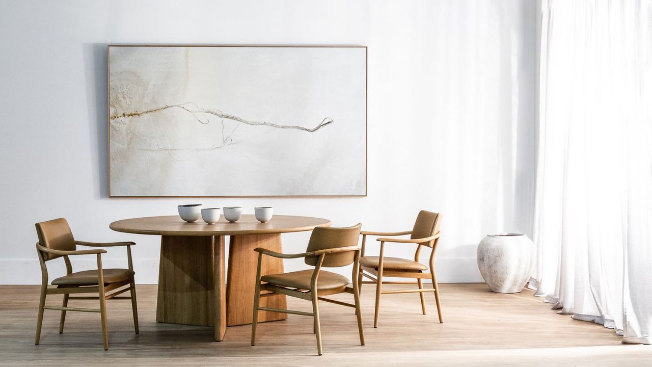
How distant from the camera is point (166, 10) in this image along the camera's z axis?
16.4 ft

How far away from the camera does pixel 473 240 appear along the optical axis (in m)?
5.14

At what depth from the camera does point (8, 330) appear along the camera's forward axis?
11.3 ft

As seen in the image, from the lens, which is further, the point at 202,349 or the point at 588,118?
the point at 588,118

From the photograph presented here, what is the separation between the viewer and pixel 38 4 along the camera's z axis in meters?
4.97

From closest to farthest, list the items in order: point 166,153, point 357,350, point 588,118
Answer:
point 357,350
point 588,118
point 166,153

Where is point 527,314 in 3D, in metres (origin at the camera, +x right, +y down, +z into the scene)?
(1.63, 1.06, 3.97)

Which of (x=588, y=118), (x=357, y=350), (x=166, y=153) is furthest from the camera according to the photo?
(x=166, y=153)

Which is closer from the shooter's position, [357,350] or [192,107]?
[357,350]

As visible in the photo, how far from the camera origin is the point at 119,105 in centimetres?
493

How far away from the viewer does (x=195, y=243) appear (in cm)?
346

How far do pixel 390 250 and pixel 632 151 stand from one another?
2.45 metres

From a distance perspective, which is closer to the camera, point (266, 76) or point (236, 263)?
point (236, 263)

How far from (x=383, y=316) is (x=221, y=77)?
282cm

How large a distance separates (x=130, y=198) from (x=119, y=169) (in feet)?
0.98

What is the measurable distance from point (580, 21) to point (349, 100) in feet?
7.06

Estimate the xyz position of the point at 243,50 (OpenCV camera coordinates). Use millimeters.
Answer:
(-830, -1345, 4961)

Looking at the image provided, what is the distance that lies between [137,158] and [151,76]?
2.75 ft

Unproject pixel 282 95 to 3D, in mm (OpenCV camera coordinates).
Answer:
(-437, -898, 4992)

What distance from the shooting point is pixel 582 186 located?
3961 millimetres

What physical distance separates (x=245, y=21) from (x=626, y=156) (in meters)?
3.62

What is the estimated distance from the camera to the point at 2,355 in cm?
298

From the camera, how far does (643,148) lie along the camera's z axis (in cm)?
323
